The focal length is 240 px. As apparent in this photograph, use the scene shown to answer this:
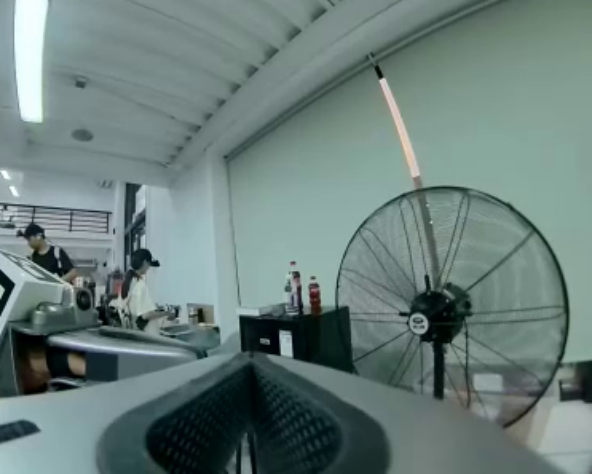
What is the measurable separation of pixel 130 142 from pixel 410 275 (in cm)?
295.0

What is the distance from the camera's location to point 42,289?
0.405 ft

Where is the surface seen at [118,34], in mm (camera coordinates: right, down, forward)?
(-1118, -1392, 1043)

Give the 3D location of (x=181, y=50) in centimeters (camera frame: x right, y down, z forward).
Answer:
(-78.1, -138.3, 136.0)

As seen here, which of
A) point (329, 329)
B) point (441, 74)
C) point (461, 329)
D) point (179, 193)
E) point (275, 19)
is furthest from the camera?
point (179, 193)

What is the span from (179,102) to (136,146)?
924 millimetres

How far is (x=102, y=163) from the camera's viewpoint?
228.1 centimetres

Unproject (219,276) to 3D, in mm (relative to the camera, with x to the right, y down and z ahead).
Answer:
(-711, 379, 2158)

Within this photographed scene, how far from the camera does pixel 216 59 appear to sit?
153.5cm

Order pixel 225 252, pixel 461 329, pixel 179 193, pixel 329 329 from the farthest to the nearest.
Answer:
pixel 179 193
pixel 225 252
pixel 329 329
pixel 461 329

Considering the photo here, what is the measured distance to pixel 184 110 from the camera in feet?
6.576

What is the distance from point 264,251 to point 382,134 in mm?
1262

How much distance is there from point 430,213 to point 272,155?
5.217ft

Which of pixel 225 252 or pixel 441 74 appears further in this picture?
pixel 225 252

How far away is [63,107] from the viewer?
1.395 m

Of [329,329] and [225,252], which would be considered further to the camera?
[225,252]

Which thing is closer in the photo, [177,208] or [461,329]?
[461,329]

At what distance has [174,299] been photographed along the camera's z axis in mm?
2772

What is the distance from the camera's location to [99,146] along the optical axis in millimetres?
2117

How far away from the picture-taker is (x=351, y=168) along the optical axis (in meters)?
1.529

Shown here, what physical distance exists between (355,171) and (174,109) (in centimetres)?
176.6

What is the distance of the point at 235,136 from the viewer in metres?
2.131

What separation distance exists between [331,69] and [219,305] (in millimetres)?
2126
